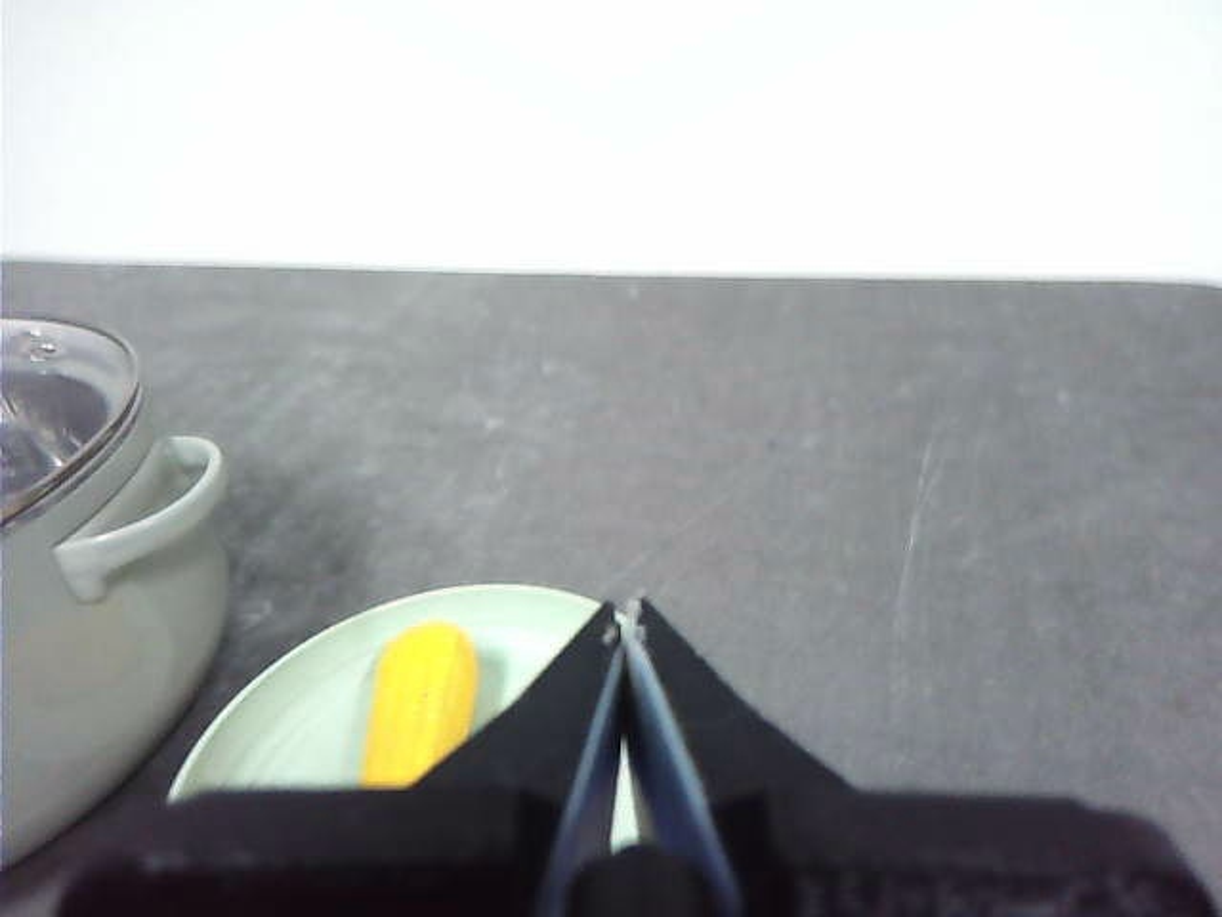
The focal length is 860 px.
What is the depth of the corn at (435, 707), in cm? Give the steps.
Physical size ≈ 4.1 cm
Opposite edges: (370, 699), (474, 712)
Size in pixels = √((474 − 370)² + (712 − 699)²) = 105 px
Distance = focal length × physical size / size in pixels = 860 × 4.1 / 105 = 33.6 cm
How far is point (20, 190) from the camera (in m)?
0.894
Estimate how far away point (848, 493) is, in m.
0.495
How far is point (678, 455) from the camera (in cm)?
54.1
